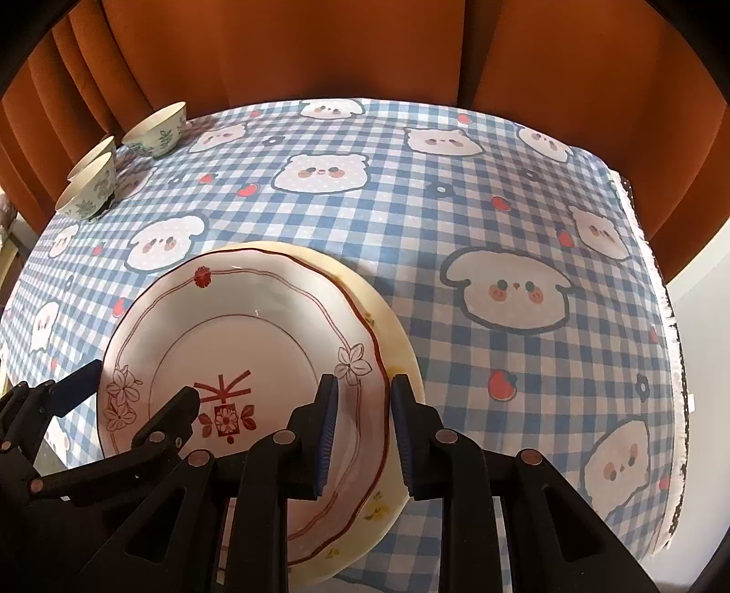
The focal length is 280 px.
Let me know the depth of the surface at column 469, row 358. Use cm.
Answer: 17.7 centimeters.
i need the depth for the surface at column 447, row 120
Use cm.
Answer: 32.4 centimeters.
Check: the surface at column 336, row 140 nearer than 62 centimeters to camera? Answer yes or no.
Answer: Yes.
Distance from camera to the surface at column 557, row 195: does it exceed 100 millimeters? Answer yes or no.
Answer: Yes.
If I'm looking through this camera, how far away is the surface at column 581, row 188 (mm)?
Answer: 276 millimeters.
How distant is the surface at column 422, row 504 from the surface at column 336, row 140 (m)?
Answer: 0.374 meters.
